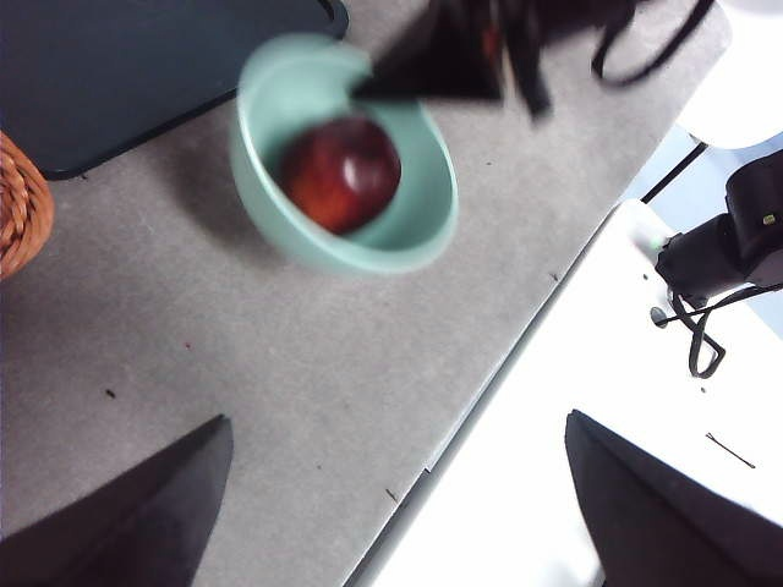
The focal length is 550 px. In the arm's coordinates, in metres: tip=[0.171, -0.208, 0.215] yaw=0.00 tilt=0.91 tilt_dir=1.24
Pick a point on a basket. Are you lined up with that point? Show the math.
Basket: at (28, 204)
Going straight down, the gripper lands at: (253, 518)
Offset right in the picture ≈ -0.118 m
Offset up in the picture ≈ 0.110 m
Picture right, in the arm's axes = (cos(yaw), sin(yaw)) = (cos(0.00), sin(0.00)) = (1.000, 0.000)
Picture up, in the arm's axes = (-sin(yaw), cos(yaw)) = (0.000, 1.000)
Move = offset right * picture right + offset up * picture up = -0.118 * (1.000, 0.000) + 0.110 * (0.000, 1.000) = (-0.118, 0.110) m
Goal = tip + move = (0.171, -0.208) + (-0.118, 0.110) = (0.053, -0.098) m
Length of the move = sqrt((-0.118)^2 + 0.110^2) = 0.161 m
Lined up (within 0.02 m)? 0.161 >= 0.02, so no
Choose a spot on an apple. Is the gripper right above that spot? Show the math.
Apple: at (340, 170)
Going straight down, the gripper lands at: (253, 518)
Offset right in the picture ≈ 0.010 m
Offset up in the picture ≈ 0.160 m
Picture right, in the arm's axes = (cos(yaw), sin(yaw)) = (cos(0.00), sin(0.00)) = (1.000, 0.000)
Picture up, in the arm's axes = (-sin(yaw), cos(yaw)) = (0.000, 1.000)
Move = offset right * picture right + offset up * picture up = 0.010 * (1.000, 0.000) + 0.160 * (0.000, 1.000) = (0.010, 0.160) m
Goal = tip + move = (0.171, -0.208) + (0.010, 0.160) = (0.181, -0.048) m
Length of the move = sqrt(0.010^2 + 0.160^2) = 0.160 m
Lined up (within 0.02 m)? 0.160 >= 0.02, so no
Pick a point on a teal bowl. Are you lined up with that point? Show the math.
Teal bowl: at (297, 80)
Going straight down, the gripper lands at: (253, 518)
Offset right in the picture ≈ -0.017 m (measured parallel to the ground, though from here the point appears right of the landing spot)
Offset up in the picture ≈ 0.209 m
Picture right, in the arm's axes = (cos(yaw), sin(yaw)) = (cos(0.00), sin(0.00)) = (1.000, 0.000)
Picture up, in the arm's axes = (-sin(yaw), cos(yaw)) = (0.000, 1.000)
Move = offset right * picture right + offset up * picture up = -0.017 * (1.000, 0.000) + 0.209 * (0.000, 1.000) = (-0.017, 0.209) m
Goal = tip + move = (0.171, -0.208) + (-0.017, 0.209) = (0.154, 0.001) m
Length of the move = sqrt((-0.017)^2 + 0.209^2) = 0.210 m
Lined up (within 0.02 m)? 0.210 >= 0.02, so no
